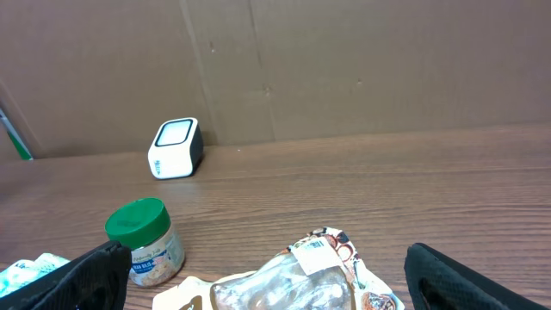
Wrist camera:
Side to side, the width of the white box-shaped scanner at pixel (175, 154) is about eleven centimetres.
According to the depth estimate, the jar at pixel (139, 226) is thirty centimetres from the camera.
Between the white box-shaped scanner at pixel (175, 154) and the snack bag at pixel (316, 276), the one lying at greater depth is the white box-shaped scanner.
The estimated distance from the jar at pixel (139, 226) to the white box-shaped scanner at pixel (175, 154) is twenty-seven centimetres.
